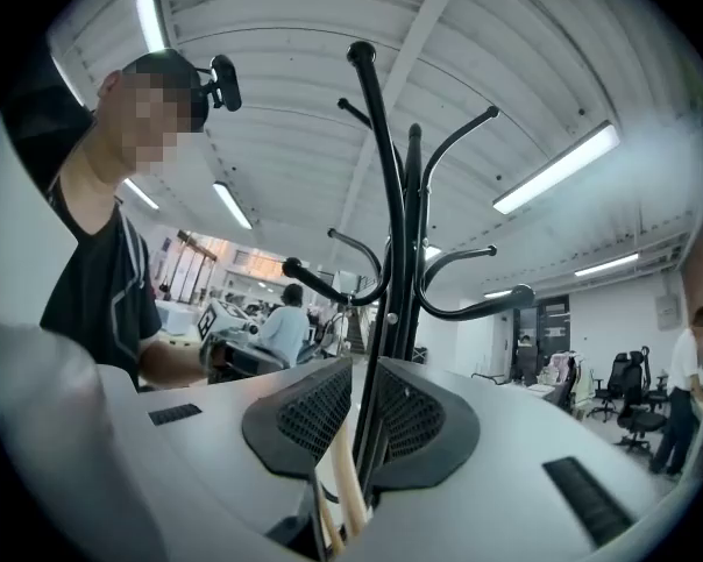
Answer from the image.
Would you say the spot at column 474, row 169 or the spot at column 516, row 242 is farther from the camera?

spot at column 516, row 242

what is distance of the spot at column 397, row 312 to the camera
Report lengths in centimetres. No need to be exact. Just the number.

19

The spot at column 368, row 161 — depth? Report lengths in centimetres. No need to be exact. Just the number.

136

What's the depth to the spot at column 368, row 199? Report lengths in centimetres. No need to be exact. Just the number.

216

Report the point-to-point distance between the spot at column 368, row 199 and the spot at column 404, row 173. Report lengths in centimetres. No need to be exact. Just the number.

211

